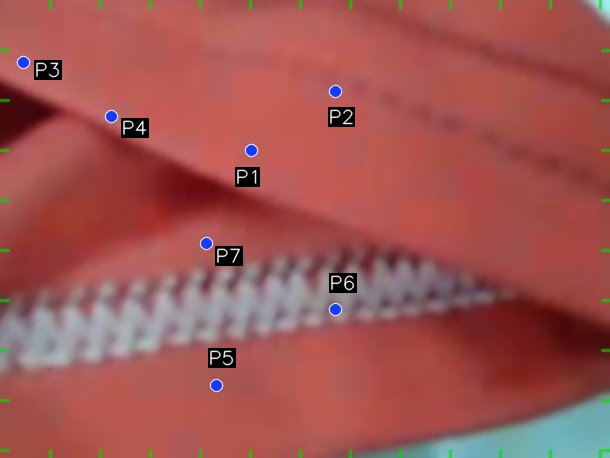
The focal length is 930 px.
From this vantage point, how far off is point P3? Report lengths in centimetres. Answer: 8.3 cm
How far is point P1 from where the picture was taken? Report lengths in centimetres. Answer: 7.6 cm
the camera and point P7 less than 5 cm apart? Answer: nope
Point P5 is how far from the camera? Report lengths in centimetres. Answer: 7.4 cm
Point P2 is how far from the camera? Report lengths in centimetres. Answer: 7.7 cm
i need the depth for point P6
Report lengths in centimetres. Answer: 7.8 cm
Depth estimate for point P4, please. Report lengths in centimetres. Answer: 7.8 cm
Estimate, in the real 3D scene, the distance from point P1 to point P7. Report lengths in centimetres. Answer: 0.8 cm
